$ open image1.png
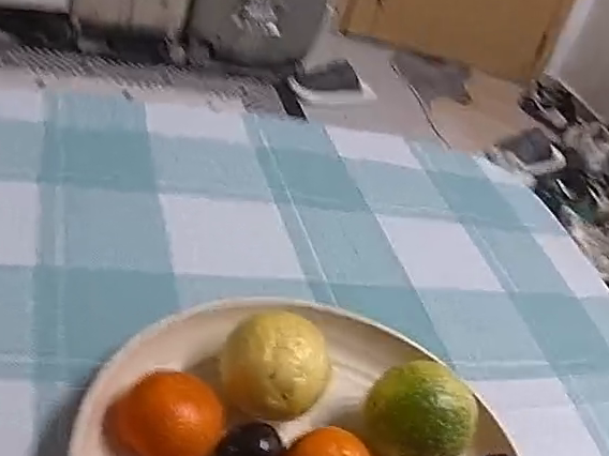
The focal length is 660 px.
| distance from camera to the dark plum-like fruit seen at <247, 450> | 27 cm. |
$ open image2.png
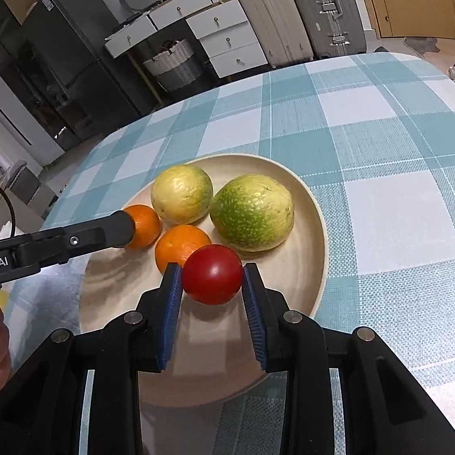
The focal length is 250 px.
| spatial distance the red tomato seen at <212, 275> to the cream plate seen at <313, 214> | 7 cm. |
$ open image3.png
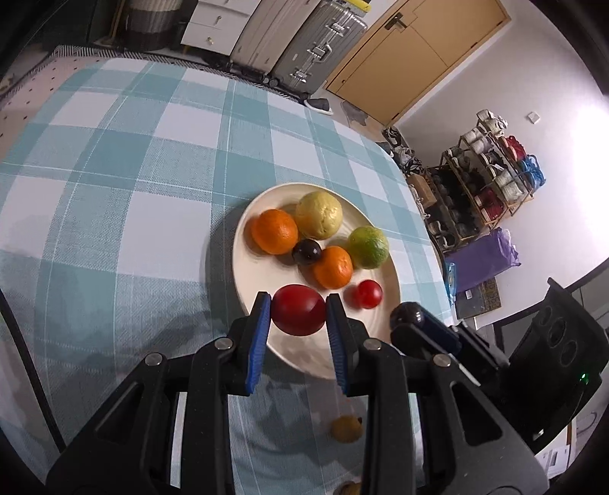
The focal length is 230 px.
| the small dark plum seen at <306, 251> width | 3 cm. |
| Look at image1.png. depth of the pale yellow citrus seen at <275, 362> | 28 cm. |
